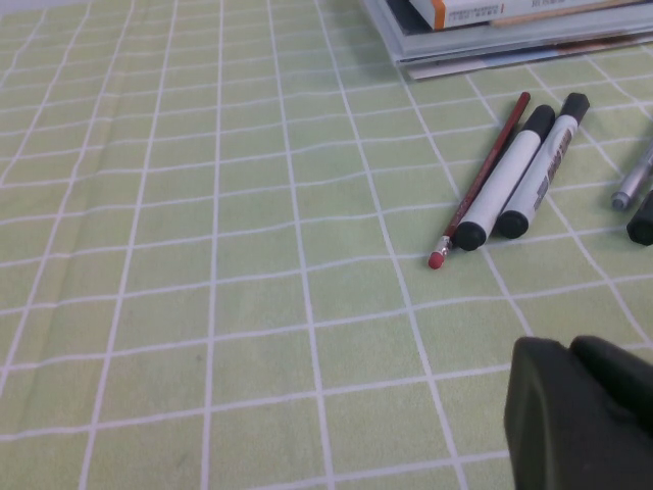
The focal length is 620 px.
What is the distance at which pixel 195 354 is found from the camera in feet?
0.954

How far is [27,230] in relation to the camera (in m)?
0.377

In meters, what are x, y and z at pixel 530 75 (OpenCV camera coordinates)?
(0.158, -0.134, 0.468)

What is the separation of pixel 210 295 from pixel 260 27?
0.359 meters

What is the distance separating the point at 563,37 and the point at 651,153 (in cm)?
14.4

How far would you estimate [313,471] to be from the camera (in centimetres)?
24.1

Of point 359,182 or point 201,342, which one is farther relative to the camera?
point 359,182

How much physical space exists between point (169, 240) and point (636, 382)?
30.0cm

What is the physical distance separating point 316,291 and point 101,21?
471 millimetres

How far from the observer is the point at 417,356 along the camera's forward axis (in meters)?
0.277

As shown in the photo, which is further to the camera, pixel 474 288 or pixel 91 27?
pixel 91 27

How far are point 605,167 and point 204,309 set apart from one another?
0.249 meters

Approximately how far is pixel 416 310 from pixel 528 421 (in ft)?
0.639

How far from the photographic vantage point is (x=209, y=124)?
0.457 metres

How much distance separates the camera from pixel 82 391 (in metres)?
0.281

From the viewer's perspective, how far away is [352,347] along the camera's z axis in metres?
0.285

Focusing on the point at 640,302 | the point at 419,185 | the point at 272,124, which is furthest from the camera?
the point at 272,124

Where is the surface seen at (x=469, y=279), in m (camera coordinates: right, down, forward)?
(0.075, 0.013, 0.311)

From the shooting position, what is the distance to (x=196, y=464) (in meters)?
0.248

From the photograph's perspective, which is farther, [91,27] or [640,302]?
[91,27]

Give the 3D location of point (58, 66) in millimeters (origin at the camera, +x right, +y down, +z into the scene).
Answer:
(-235, -169, 562)

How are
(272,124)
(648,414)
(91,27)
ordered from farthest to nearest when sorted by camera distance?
(91,27) > (272,124) > (648,414)

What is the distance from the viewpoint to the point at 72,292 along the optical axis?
33.1cm
